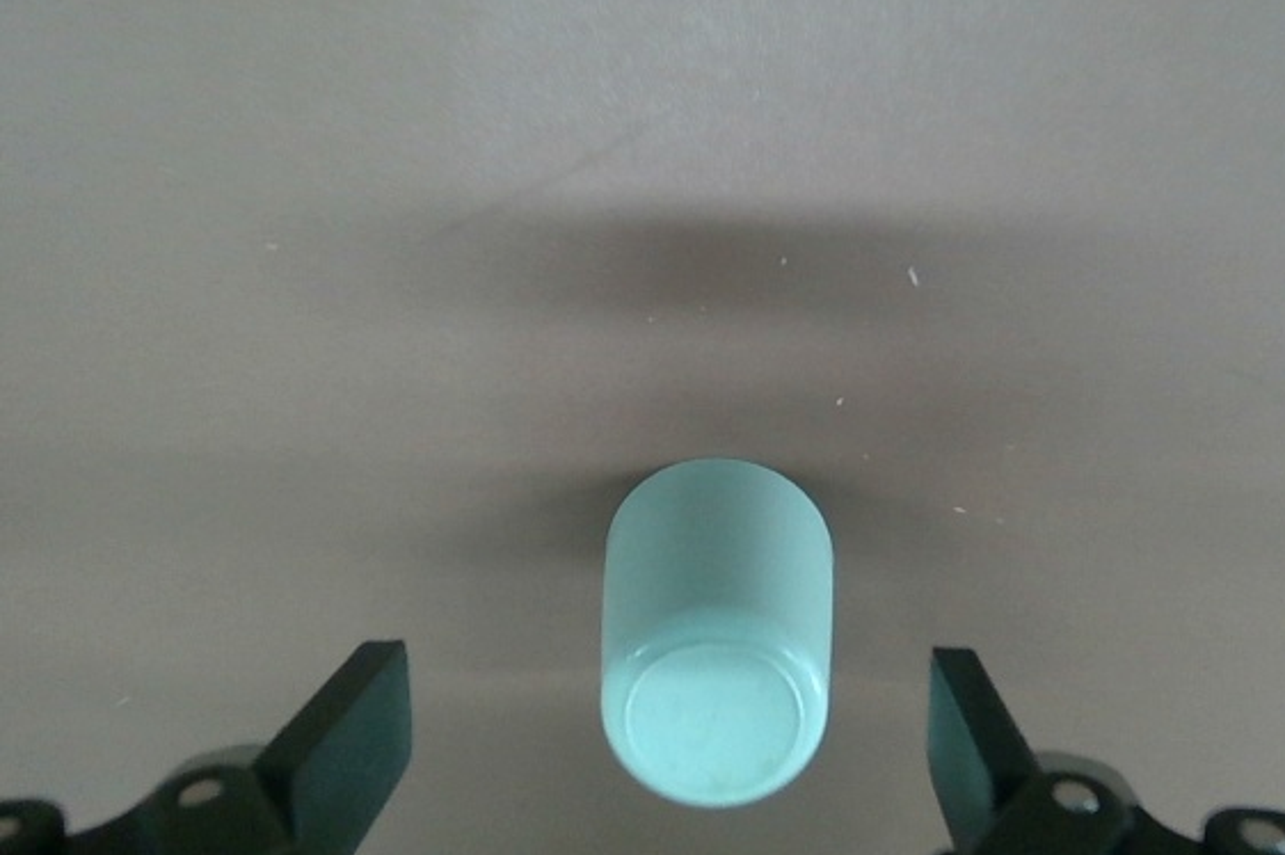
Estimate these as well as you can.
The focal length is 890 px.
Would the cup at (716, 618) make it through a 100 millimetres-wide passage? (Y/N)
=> Y.
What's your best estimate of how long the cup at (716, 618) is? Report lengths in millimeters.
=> 101 millimetres.
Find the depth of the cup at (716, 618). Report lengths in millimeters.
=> 214 millimetres.
